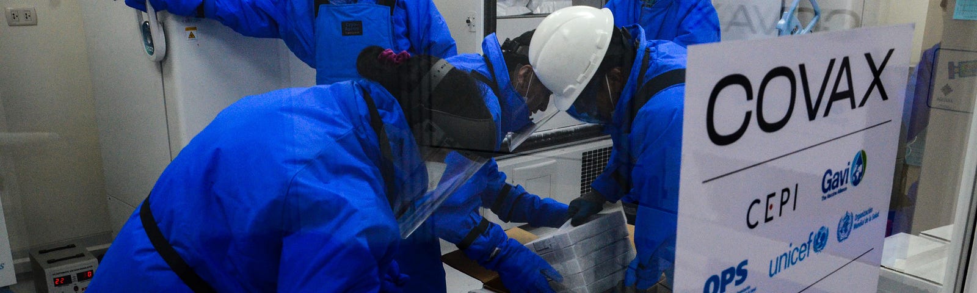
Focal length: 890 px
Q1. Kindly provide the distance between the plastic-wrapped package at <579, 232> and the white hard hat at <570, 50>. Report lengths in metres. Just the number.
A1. 0.5

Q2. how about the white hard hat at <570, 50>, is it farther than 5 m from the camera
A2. nope

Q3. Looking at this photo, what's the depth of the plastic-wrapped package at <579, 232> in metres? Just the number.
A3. 2.4

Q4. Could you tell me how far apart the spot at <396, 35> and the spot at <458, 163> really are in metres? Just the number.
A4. 0.4

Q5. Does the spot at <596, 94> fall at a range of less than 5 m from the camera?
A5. yep

